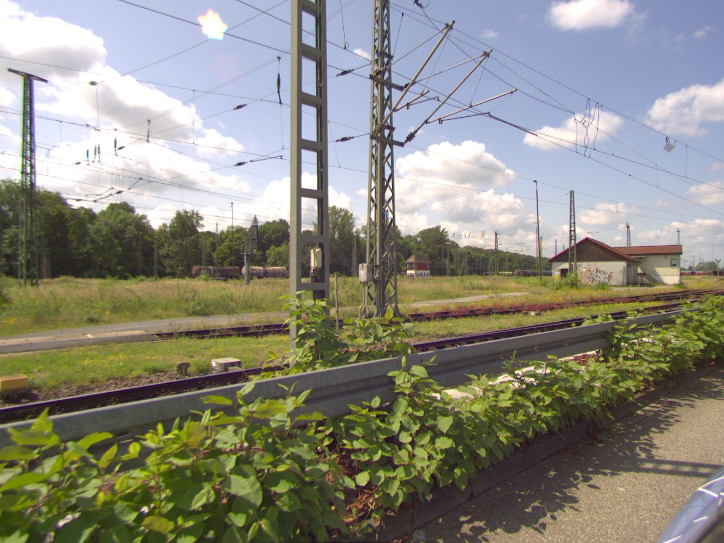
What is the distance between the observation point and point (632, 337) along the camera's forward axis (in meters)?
6.03

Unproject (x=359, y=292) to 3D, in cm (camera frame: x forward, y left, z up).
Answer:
(2749, 19, -122)

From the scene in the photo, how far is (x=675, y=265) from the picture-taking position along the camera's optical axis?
72.6m

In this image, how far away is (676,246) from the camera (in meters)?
72.8

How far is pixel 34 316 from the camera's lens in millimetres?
14746

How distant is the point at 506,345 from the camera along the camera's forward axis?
10.1 metres

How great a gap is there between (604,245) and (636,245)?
2098 cm

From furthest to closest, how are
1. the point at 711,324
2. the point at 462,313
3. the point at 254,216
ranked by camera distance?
1. the point at 254,216
2. the point at 462,313
3. the point at 711,324

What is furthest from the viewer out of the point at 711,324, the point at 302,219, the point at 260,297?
the point at 260,297

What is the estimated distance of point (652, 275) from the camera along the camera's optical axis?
74.4 meters

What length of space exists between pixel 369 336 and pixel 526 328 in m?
4.78

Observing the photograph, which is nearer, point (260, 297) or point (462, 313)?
point (462, 313)

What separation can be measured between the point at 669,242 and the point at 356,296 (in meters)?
69.1

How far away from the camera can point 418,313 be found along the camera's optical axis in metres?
19.8

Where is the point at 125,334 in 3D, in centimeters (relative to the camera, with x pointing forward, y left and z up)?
(1300, 691, -176)

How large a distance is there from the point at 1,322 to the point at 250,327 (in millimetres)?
7826

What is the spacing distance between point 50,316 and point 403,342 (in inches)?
486

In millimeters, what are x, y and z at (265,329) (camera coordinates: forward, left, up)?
(13907, 2984, -1723)

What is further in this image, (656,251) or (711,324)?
(656,251)

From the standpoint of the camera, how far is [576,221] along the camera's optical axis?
196ft

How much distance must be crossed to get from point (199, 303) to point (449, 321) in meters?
11.1

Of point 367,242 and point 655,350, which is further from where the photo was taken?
point 367,242

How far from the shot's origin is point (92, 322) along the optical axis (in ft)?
50.0
